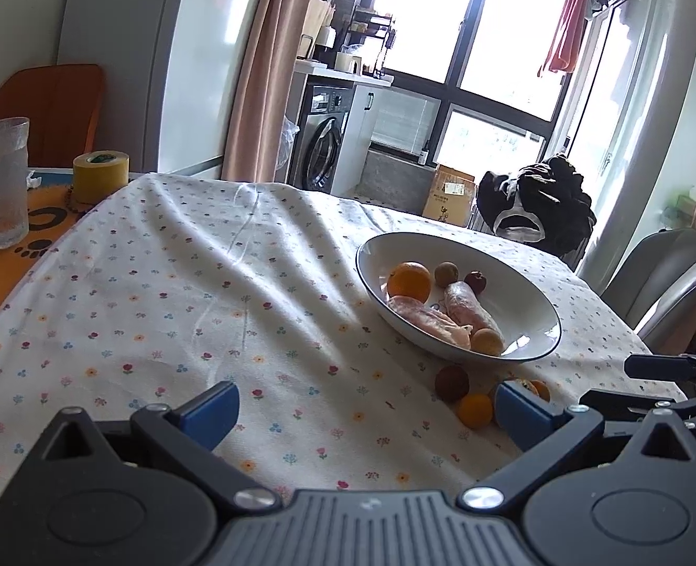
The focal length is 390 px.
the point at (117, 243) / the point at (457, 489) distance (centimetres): 36
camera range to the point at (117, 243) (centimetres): 34
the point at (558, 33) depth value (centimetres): 168
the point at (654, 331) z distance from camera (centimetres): 82
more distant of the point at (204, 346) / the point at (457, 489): point at (204, 346)
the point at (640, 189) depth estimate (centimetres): 107
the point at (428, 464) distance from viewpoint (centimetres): 22
